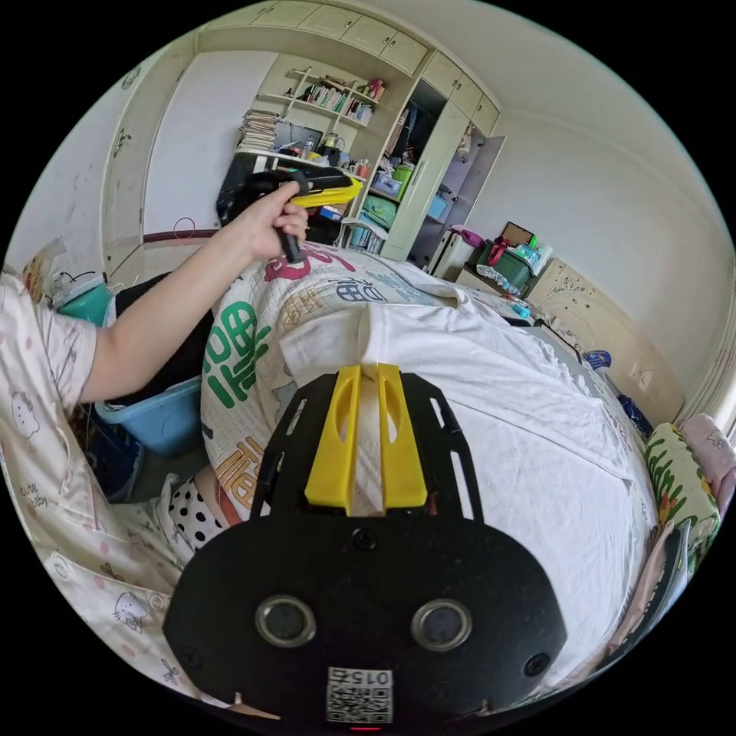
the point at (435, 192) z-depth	222.5 cm
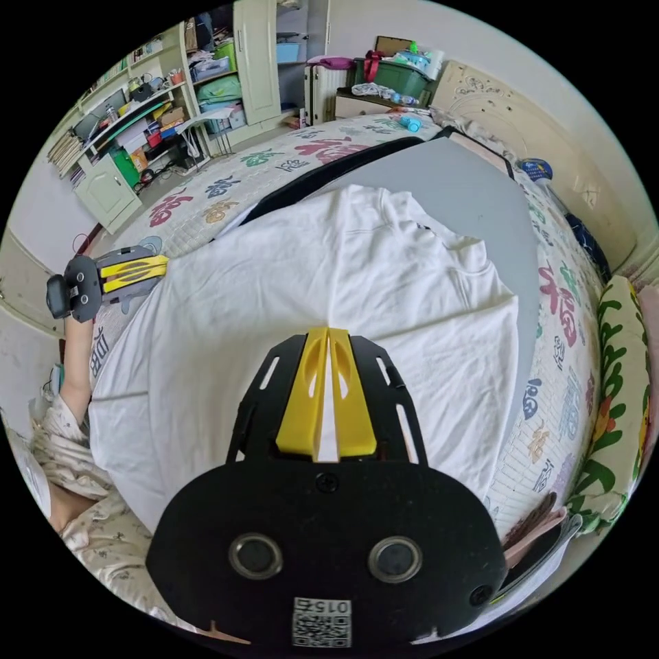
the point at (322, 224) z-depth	29.9 cm
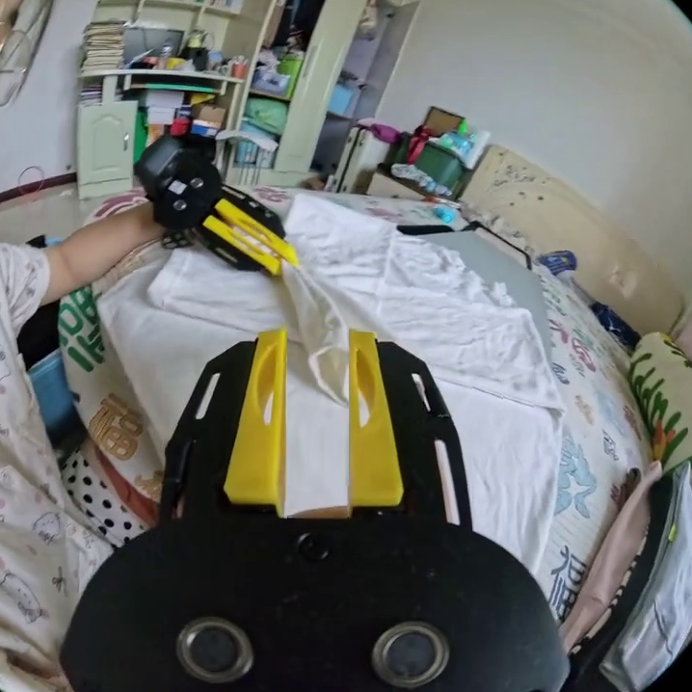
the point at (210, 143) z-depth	181.0 cm
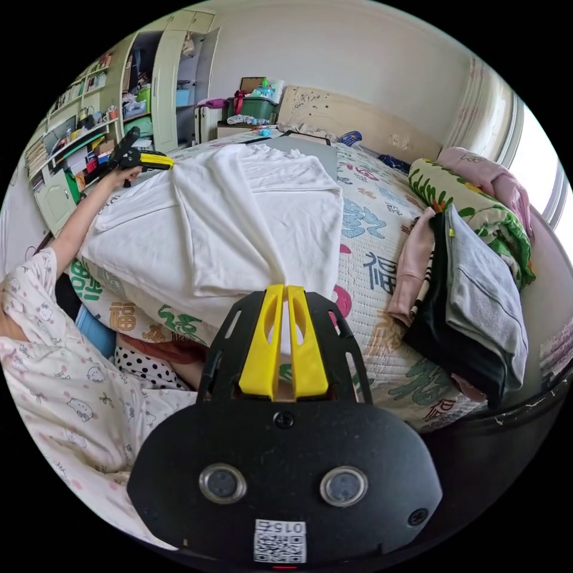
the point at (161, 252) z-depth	23.7 cm
